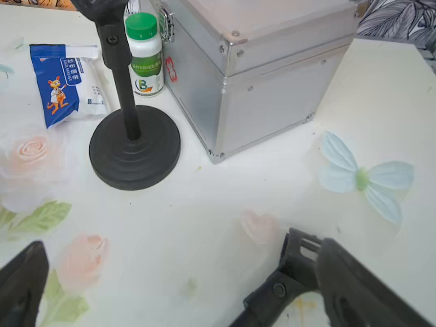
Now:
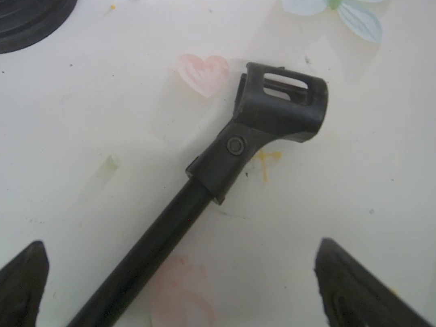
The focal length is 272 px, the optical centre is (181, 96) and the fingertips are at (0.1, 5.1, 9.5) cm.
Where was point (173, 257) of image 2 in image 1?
out of view
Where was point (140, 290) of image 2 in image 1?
out of view
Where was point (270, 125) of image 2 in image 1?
[305, 279]
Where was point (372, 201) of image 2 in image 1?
out of view
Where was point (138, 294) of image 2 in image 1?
out of view
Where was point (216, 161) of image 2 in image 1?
[265, 299]
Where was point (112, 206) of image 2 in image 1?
[191, 317]
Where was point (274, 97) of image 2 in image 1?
[308, 259]
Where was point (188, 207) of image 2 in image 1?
out of view
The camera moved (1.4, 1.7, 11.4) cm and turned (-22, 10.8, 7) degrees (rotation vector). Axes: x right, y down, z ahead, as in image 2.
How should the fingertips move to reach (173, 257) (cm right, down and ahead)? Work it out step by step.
In image 1: out of view, so can't triangulate
Depth by eye ≈ 14.2 cm
Right of the camera ≈ -0.4 cm
Down from the camera ≈ 7.8 cm
From the fingertips = (right, down, depth) − fingertips = (-0.4, 7.8, 14.2) − (0.1, 5.1, 9.5) = (-0.5, 2.7, 4.7) cm
Would the fingertips close on that exact spot? no
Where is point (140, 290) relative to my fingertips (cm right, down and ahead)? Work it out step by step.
In image 1: out of view, so can't triangulate
Depth by eye ≈ 12.7 cm
Right of the camera ≈ -1.9 cm
Down from the camera ≈ 8.5 cm
From the fingertips = (right, down, depth) − fingertips = (-1.9, 8.5, 12.7) − (0.1, 5.1, 9.5) = (-2.0, 3.4, 3.2) cm
Would the fingertips close on that exact spot? no
